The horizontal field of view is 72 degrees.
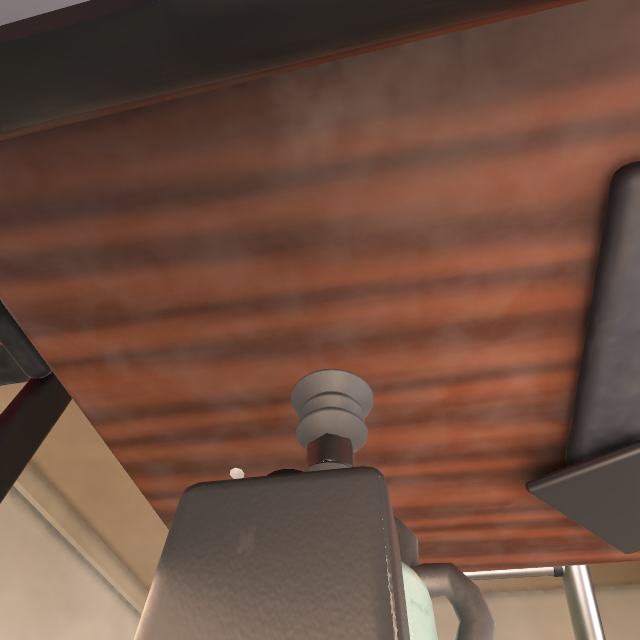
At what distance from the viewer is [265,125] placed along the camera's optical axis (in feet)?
0.771

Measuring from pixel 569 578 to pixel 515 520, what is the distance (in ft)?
1.914

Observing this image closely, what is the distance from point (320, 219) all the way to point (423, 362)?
0.134 meters

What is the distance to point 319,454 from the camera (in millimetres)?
111

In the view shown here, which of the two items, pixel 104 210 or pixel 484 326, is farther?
pixel 484 326

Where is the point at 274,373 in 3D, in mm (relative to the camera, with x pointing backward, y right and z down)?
(-337, -35, 41)

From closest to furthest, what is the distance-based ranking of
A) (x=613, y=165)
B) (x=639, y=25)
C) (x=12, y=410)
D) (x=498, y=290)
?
1. (x=639, y=25)
2. (x=613, y=165)
3. (x=498, y=290)
4. (x=12, y=410)

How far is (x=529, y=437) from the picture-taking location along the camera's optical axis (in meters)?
0.368

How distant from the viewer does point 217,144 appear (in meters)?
0.241

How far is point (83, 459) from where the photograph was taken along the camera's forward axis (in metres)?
1.602

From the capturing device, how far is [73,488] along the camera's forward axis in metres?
1.709

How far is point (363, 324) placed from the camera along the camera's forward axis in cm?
30.7

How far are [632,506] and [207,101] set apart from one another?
1.462ft

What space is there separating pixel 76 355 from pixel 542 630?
7.767 feet

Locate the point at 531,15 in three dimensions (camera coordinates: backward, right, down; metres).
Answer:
(-0.204, 0.098, -0.141)

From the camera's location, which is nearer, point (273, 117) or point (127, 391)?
point (273, 117)

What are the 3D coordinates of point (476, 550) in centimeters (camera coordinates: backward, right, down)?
(-47.3, 16.8, 24.8)

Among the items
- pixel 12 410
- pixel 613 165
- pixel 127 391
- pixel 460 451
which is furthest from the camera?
pixel 12 410

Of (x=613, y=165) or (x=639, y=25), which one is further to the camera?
(x=613, y=165)

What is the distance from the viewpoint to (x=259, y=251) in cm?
27.8

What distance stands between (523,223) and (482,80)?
85 mm

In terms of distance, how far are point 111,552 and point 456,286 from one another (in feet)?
7.368

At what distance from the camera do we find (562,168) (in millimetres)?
242
